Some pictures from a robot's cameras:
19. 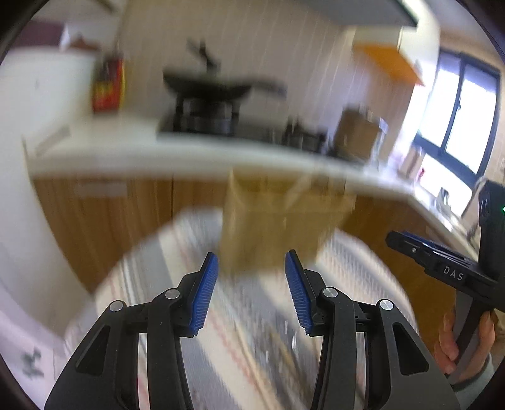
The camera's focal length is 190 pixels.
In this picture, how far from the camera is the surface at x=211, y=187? 43.5 cm or so.
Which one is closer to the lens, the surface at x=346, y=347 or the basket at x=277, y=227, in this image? That would be the surface at x=346, y=347.
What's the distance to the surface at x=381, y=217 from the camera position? Depth: 82.3 cm.
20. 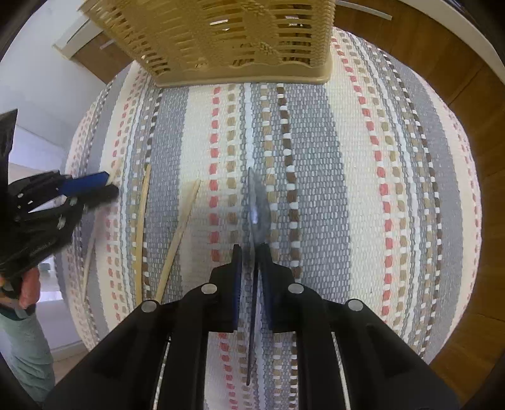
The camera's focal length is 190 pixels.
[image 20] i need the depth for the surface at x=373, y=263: It's roughly 11.1 cm from the lens.
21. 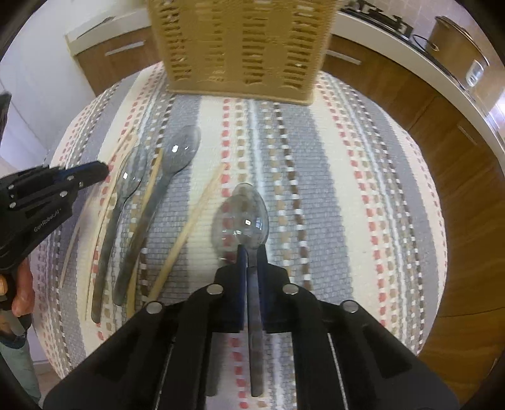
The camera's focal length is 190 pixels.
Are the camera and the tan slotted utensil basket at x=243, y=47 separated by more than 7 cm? Yes
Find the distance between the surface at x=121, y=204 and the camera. Maybe 14.9 cm.
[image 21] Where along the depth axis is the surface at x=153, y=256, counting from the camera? Somewhere near 13.5 cm.
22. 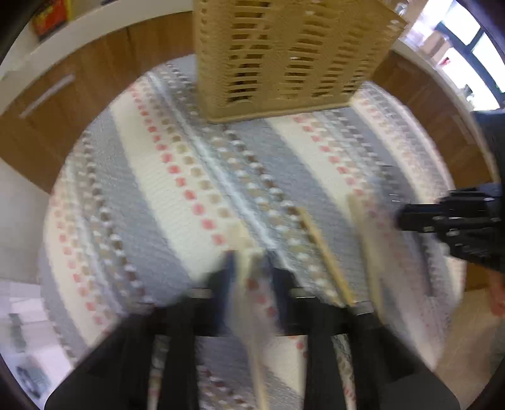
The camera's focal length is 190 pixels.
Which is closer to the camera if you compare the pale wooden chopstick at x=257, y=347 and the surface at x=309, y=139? The closer one is the pale wooden chopstick at x=257, y=347.
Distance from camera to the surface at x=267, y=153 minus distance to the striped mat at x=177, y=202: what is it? Just about 2.3 cm.
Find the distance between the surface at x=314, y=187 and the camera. Maybe 15.4 cm.
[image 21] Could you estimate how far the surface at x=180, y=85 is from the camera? Close to 19.4 cm.
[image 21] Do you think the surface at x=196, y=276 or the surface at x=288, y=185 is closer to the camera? The nearer one is the surface at x=196, y=276.
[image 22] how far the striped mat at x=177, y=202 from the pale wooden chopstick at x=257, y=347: Roughly 12.1 cm.
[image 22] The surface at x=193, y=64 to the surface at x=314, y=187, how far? Somewhere around 20.6 cm.
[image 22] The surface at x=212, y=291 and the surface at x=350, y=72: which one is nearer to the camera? The surface at x=212, y=291 is closer.
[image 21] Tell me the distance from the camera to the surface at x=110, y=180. Looks like 15.8 cm.
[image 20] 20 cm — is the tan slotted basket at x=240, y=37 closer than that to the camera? Yes
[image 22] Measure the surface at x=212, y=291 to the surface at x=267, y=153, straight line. Just about 11.7 cm.
